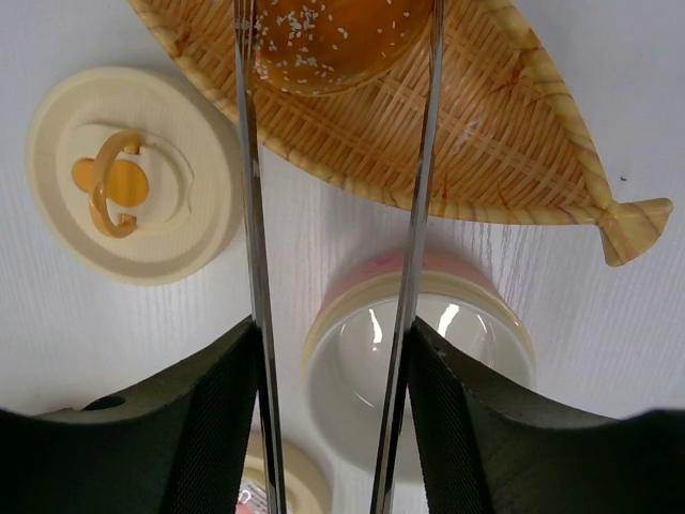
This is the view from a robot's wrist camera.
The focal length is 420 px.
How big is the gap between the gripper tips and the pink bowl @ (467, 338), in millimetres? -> approx. 116mm
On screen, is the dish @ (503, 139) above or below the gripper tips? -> above
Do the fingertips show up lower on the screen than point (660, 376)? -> no
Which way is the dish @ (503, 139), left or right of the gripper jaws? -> right
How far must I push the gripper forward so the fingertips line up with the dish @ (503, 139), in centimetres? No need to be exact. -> approx. 9cm
